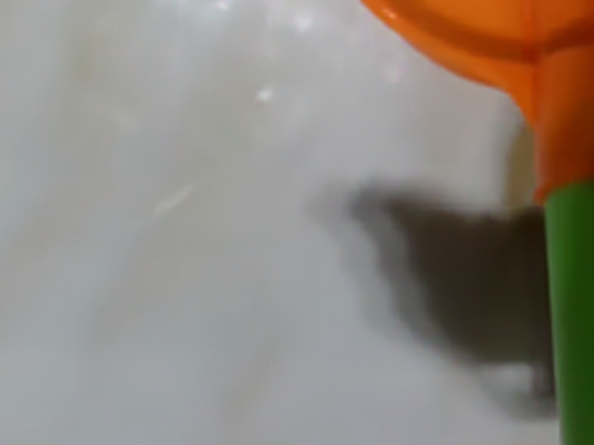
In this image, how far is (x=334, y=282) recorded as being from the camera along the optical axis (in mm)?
293

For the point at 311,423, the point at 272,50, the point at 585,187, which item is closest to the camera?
the point at 585,187

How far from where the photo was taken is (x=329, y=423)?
30.4cm

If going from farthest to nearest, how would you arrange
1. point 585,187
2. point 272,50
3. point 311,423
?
point 311,423
point 272,50
point 585,187

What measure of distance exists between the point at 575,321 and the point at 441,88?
10.6 centimetres

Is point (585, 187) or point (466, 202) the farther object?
point (466, 202)

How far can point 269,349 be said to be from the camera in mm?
299

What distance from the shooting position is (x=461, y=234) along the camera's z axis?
287 mm

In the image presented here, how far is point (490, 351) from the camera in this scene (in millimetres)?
294

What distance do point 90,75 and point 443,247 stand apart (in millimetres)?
97

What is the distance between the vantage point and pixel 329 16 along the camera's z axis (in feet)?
0.90

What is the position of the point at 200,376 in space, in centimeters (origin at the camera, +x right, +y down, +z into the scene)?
(-2.6, 4.1, 30.3)

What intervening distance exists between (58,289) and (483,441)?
4.71 inches

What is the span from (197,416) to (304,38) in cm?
10.5

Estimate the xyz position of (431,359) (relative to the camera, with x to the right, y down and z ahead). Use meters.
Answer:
(0.036, 0.036, 0.296)

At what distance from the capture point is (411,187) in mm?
284

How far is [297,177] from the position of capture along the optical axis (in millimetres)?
286

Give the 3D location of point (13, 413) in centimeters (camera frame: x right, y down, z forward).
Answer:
(-7.5, 5.1, 31.0)

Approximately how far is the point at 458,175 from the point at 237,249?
0.06 m

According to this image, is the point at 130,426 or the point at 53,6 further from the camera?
the point at 130,426

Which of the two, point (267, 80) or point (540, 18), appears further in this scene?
point (267, 80)

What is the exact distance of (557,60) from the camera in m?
0.20
